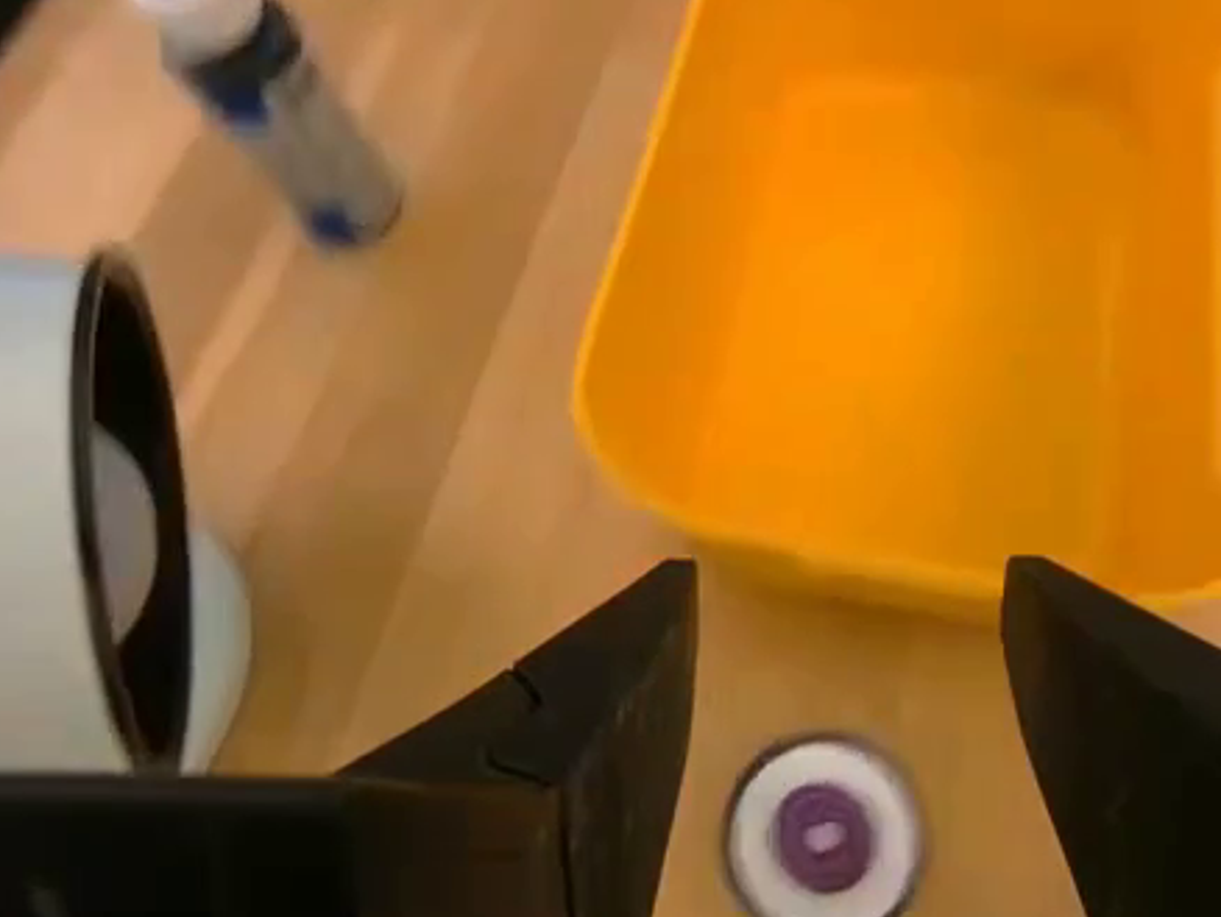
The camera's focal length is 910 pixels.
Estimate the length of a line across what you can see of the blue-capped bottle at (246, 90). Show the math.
True span ≈ 3.2 cm
Edges: (213, 118), (302, 43)
Span in pixels = √((302 − 213)² + (118 − 43)²) = 116 px
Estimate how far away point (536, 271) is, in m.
0.288
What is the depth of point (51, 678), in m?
0.130
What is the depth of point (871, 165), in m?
0.296
